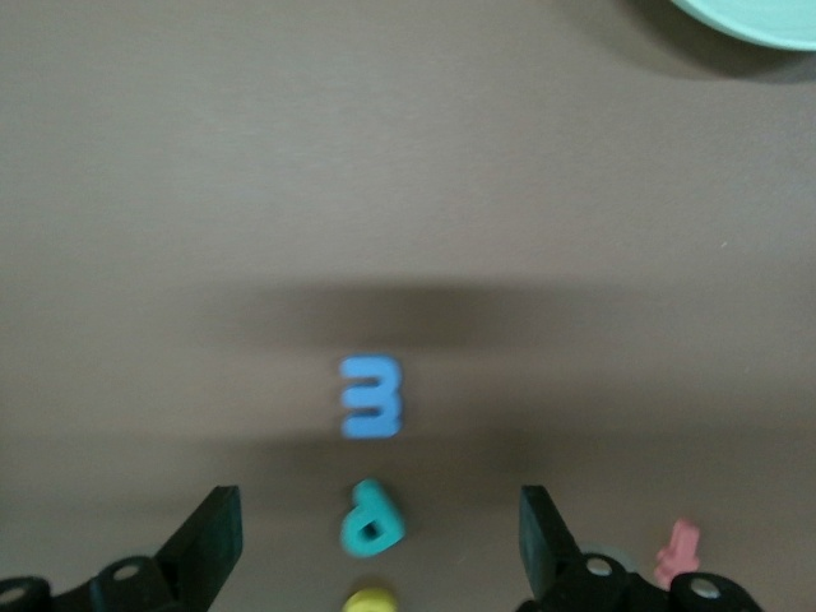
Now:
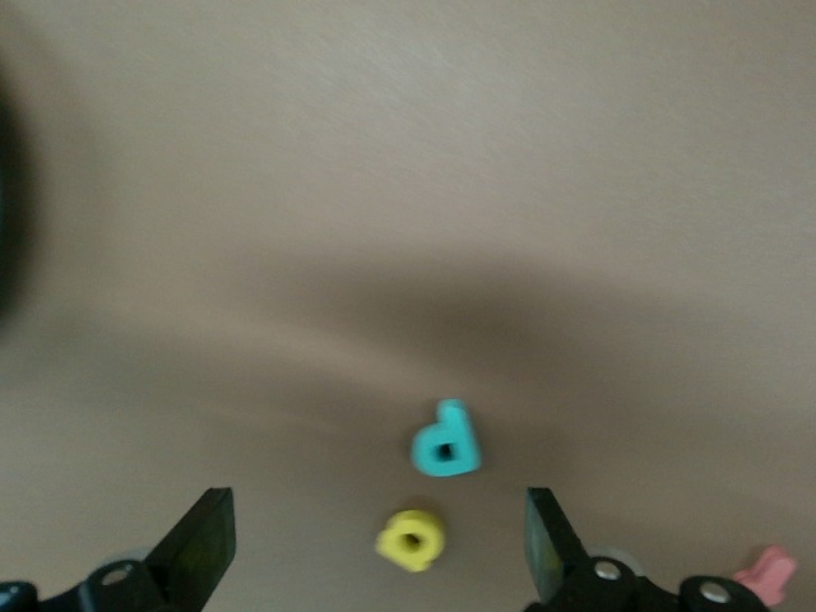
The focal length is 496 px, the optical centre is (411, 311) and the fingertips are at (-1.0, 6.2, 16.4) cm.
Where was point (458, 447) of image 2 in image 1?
[381, 523]
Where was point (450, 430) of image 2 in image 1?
[370, 509]
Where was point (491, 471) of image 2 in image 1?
[419, 533]
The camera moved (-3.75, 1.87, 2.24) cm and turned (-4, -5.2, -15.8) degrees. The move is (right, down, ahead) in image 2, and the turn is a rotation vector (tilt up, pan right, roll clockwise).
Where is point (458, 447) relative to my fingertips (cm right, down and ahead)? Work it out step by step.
Same point in image 1: (381, 523)
Lens distortion: small
Without the rotation = (381, 523) rotated by (4, 5.2, 15.8) degrees = (376, 473)
Shift in x = 376 - 458 = -82 px
Pixels from centre = 376 - 411 = -35 px
Depth = (focal length * move right - pixels from centre * move ahead) / shift = (496 * (-3.75) - (-35) * 2.24) / (-82) = (-1860 - (-78.4)) / (-82) = -1781.6 / (-82) = 21.7 cm
Right of the camera = (x - centre x) * depth / focal length = (458 - 411) * 21.7 / 496 = 2.1 cm
Down from the camera = (y - centre y) * depth / focal length = (447 - 311) * 21.7 / 496 = 5.9 cm
From the fingertips = (right, down, depth) - fingertips = (2.1, 5.9, 21.7) - (-1.0, 6.2, 16.4) = (3.1, -0.3, 5.3) cm
Between the fingers? no
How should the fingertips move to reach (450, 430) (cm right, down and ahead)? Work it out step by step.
Same point in image 1: (370, 509)
Lens distortion: small
Without the rotation = (370, 509) rotated by (4, 5.2, 15.8) degrees = (369, 457)
Shift in x = 369 - 450 = -81 px
Pixels from centre = 369 - 411 = -42 px
Depth = (focal length * move right - pixels from centre * move ahead) / shift = (496 * (-3.75) - (-42) * 2.24) / (-81) = (-1860 - (-94.08)) / (-81) = -1765.92 / (-81) = 21.8 cm
Right of the camera = (x - centre x) * depth / focal length = (450 - 411) * 21.8 / 496 = 1.7 cm
Down from the camera = (y - centre y) * depth / focal length = (430 - 311) * 21.8 / 496 = 5.2 cm
From the fingertips = (right, down, depth) - fingertips = (1.7, 5.2, 21.8) - (-1.0, 6.2, 16.4) = (2.7, -1.0, 5.4) cm
Between the fingers? no
